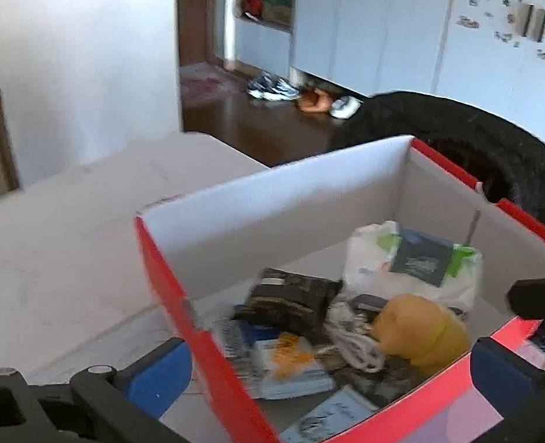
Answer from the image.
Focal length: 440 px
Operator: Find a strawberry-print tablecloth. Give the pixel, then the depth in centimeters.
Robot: I can't see the strawberry-print tablecloth here.
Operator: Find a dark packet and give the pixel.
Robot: (x=289, y=301)
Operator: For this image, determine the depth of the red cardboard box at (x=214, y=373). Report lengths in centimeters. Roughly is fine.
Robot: 24 centimetres
